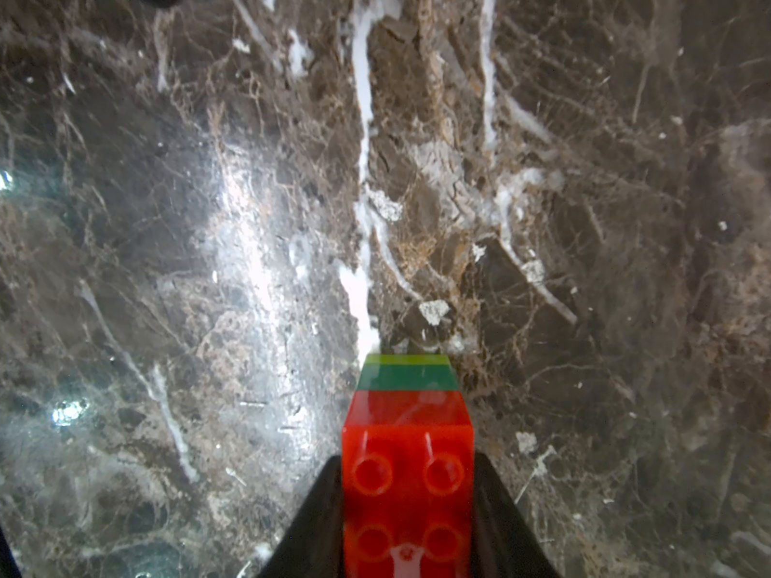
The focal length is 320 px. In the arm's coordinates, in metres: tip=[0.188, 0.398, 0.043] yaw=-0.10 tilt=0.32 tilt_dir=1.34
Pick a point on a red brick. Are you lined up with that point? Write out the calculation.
Red brick: pixel (407, 480)
Spot straight below the gripper: (410, 472)
Offset right in the image ≈ -0.001 m
Offset up in the image ≈ 0.009 m, ignoring height (the point only appears below the landing spot because of the viewpoint)
Image right, in the arm's axes = (cos(yaw), sin(yaw)) = (cos(-0.10), sin(-0.10)) = (0.995, -0.100)
Image up, in the arm's axes = (-sin(yaw), cos(yaw)) = (0.100, 0.995)
Move = offset right · image right + offset up · image up = -0.001 · (0.995, -0.100) + 0.009 · (0.100, 0.995) = (0.000, 0.009) m
Target = tip + move = (0.188, 0.398) + (0.000, 0.009) = (0.188, 0.407) m
Distance to move = √(0.000² + 0.009²) = 0.009 m
Lined up (within 0.02 m)? 0.009 < 0.02, so yes
